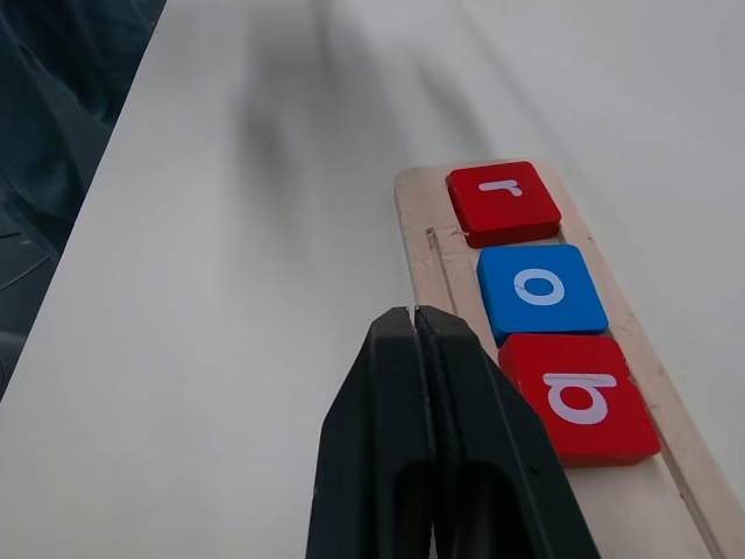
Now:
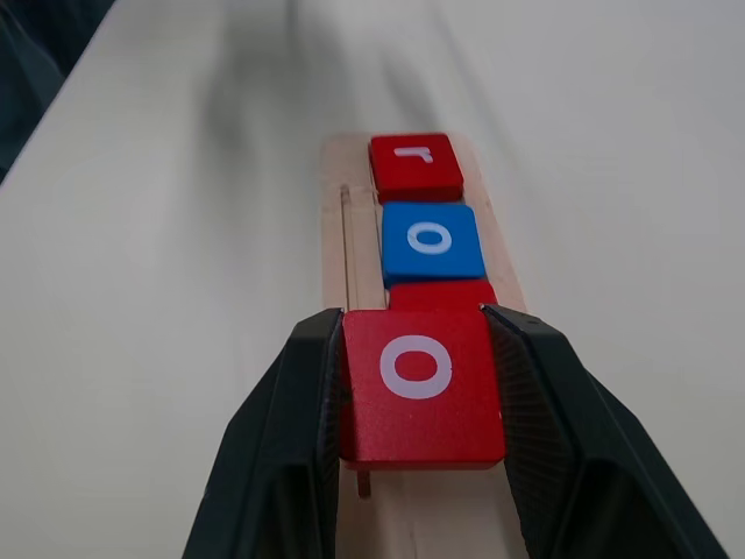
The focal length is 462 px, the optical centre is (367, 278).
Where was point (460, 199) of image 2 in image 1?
[558, 237]
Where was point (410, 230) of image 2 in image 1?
[516, 278]
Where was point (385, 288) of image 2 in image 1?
[498, 347]
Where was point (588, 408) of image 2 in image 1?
on the gripper
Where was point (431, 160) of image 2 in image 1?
[520, 193]
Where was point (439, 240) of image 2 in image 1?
[550, 288]
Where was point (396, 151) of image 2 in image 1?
[480, 186]
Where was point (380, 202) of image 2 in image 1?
[471, 245]
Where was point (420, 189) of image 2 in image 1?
[516, 228]
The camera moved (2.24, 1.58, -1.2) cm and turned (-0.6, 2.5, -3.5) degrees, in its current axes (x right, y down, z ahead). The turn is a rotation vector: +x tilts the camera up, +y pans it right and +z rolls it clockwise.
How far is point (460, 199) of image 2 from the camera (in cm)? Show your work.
Match in image 1: (558, 237)
Lens distortion: small
Corrected for the turn = (558, 237) rotated by (0.6, -2.5, 3.5) degrees = (537, 244)
Disparity in x = 537 - 460 = 77 px
Pixels from centre = 537 - 367 = 170 px
Depth = (focal length · move right - pixels from centre · move ahead) / disparity = (462 · 2.24 - 170 · (-1.2)) / 77 = (1034.88 - (-204)) / 77 = 1238.88 / 77 = 16.1 cm
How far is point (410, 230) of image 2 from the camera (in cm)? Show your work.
Match in image 1: (516, 278)
Lens distortion: small
Corrected for the turn = (516, 278) rotated by (0.6, -2.5, 3.5) degrees = (494, 282)
Disparity in x = 494 - 410 = 84 px
Pixels from centre = 494 - 367 = 127 px
Depth = (focal length · move right - pixels from centre · move ahead) / disparity = (462 · 2.24 - 127 · (-1.2)) / 84 = (1034.88 - (-152.4)) / 84 = 1187.28 / 84 = 14.1 cm
